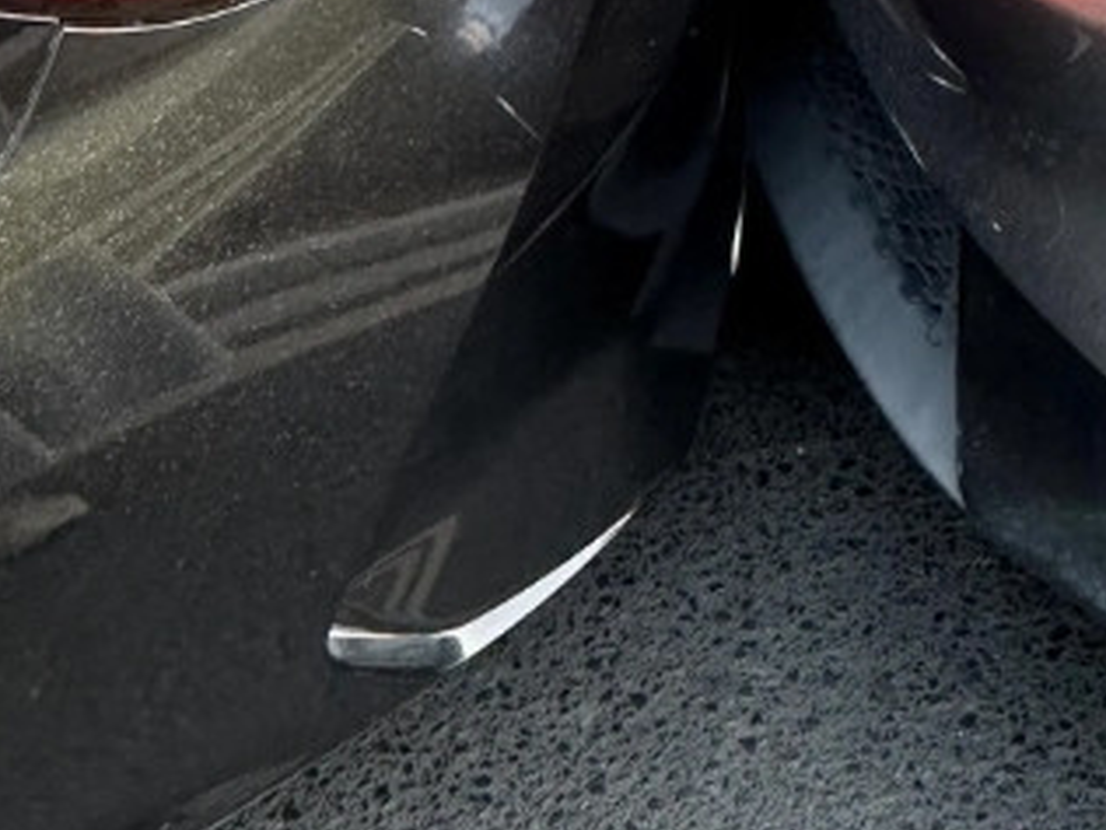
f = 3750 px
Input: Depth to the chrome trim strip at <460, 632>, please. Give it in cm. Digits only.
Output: 154
